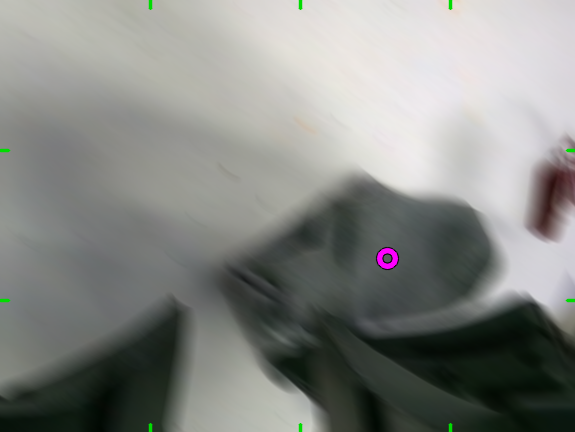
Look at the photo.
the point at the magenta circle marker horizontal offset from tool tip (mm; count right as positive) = 77
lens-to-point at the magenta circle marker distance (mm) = 255
